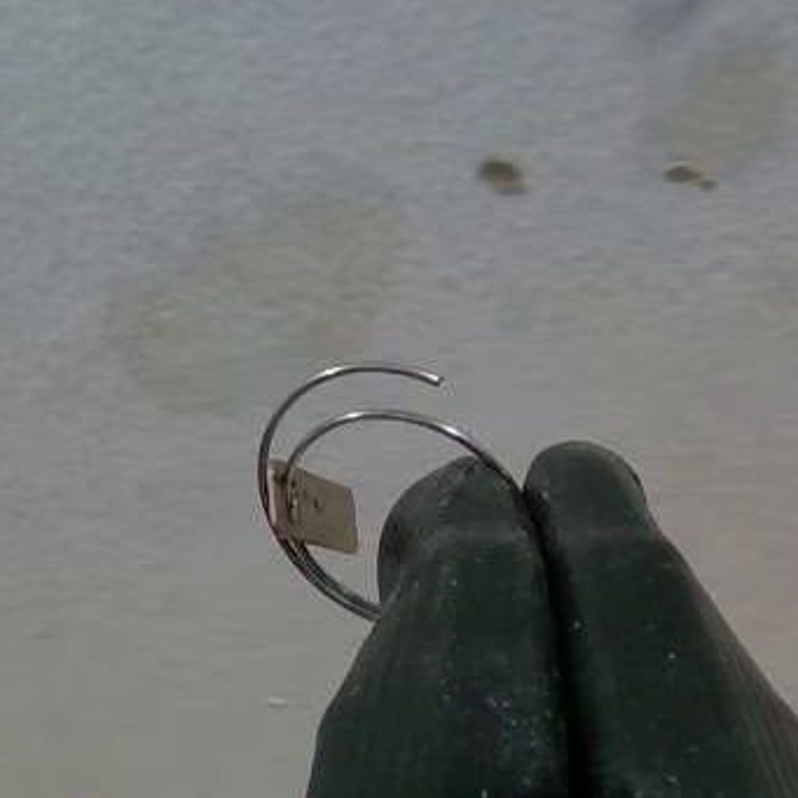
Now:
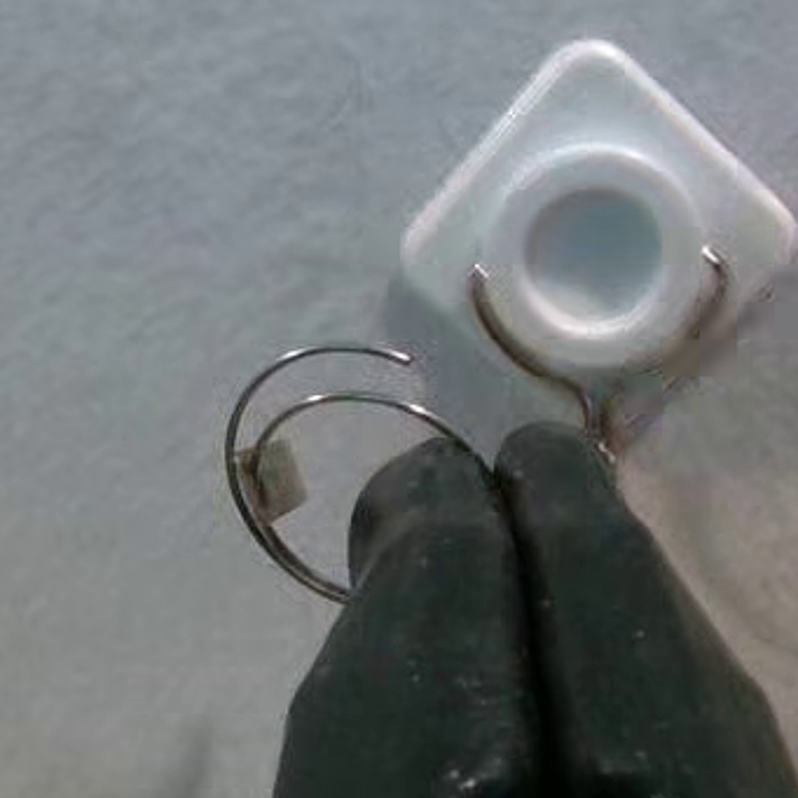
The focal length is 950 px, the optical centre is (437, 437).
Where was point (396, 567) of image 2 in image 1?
on the gripper
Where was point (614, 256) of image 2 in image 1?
out of view
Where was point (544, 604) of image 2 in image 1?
on the gripper
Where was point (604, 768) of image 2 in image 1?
on the gripper
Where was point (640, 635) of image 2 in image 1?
on the gripper
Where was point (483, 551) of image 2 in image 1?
on the gripper
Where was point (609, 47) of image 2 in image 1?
out of view
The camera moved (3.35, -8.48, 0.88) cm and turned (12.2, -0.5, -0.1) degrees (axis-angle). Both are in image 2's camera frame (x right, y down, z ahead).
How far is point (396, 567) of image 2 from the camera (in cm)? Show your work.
Same point in image 1: it moves with the camera, so can't triangulate
Depth ≈ 7.1 cm
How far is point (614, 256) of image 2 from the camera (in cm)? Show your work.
Same point in image 1: out of view, so can't triangulate
Depth ≈ 12.0 cm
